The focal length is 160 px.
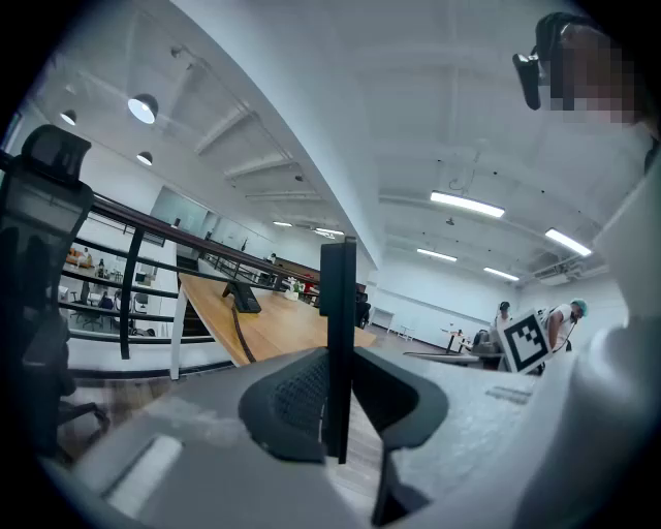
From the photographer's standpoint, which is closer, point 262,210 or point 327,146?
point 327,146

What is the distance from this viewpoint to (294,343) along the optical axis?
0.561 meters

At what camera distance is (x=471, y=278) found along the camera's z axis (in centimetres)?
427.9

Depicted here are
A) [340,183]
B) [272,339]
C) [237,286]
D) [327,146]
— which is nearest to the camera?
[272,339]

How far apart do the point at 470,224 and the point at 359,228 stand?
284.7cm

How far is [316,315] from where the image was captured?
3.777 ft

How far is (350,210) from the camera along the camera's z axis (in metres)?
2.571

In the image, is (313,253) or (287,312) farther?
(313,253)

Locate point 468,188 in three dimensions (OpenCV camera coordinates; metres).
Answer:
(2.526, -1.471, 2.210)

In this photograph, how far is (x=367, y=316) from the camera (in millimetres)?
2862

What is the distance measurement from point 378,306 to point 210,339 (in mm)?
5005

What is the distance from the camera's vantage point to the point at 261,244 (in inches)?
243.07

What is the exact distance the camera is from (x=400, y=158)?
244.3 cm

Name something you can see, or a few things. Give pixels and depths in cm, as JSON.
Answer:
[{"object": "telephone", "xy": [243, 300], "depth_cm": 67.2}, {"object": "dark upright strip", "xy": [337, 289], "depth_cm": 10.2}]

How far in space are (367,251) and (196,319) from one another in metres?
3.701

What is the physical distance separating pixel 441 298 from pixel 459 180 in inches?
149.49

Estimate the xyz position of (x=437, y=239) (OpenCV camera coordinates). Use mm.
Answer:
(3273, -871, 4377)

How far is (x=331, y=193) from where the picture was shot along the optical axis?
6.616 ft
